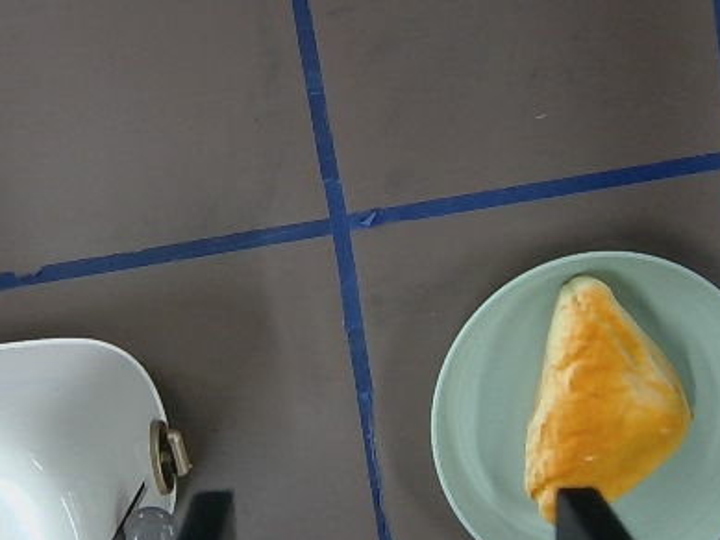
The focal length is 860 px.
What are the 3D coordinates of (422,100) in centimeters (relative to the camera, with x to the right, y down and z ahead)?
(3.6, -9.7, 48.8)

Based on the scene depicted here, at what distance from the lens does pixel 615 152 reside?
19.65 inches

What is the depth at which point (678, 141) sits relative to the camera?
50.0 cm

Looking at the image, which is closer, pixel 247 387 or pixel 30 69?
pixel 30 69

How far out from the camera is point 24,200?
0.485m

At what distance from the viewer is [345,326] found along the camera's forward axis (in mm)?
508

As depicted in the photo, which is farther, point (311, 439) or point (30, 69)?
point (311, 439)

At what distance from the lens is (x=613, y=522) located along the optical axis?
143mm

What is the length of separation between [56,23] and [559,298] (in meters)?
0.325

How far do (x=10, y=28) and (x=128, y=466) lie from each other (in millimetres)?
251

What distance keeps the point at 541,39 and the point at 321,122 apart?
13.5cm

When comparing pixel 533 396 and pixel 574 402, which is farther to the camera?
pixel 533 396

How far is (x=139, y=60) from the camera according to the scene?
1.556 ft

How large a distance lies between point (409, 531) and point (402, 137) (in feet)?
0.784

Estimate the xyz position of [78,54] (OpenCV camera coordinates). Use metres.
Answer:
(-0.159, -0.122, 0.472)

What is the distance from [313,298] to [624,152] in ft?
0.658

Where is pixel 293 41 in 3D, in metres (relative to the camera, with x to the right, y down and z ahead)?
(-0.038, -0.130, 0.478)

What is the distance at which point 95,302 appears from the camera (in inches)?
19.57

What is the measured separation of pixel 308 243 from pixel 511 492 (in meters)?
0.194

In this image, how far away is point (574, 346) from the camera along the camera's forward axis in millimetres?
482

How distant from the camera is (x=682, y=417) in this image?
0.486 meters
